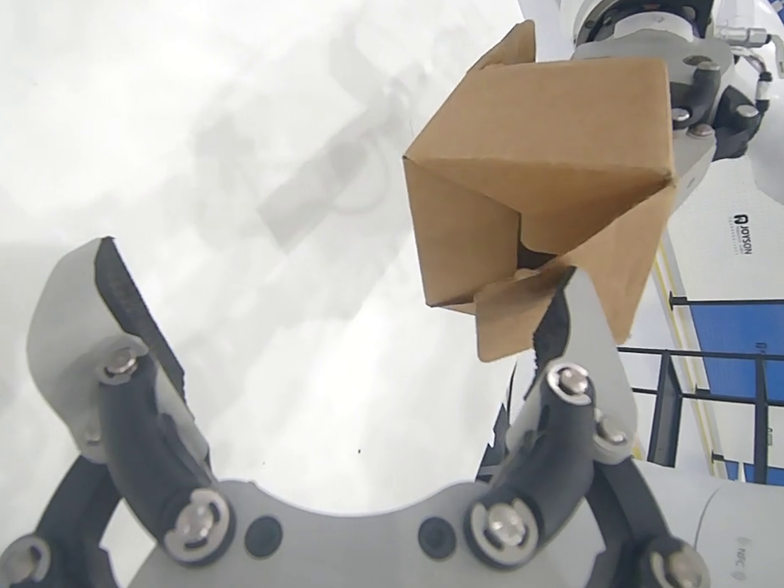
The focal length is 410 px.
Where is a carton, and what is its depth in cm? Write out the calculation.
Location: (539, 169)
Edge pixels: (410, 205), (673, 167)
Size in pixels = √((673 − 410)² + (205 − 167)²) = 266 px
Actual size ≈ 8.2 cm
Distance = focal length × actual size / size in pixels = 410 × 8.2 / 266 = 12.6 cm
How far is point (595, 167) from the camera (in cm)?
11.6
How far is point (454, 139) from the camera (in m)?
0.146
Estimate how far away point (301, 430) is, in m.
0.257
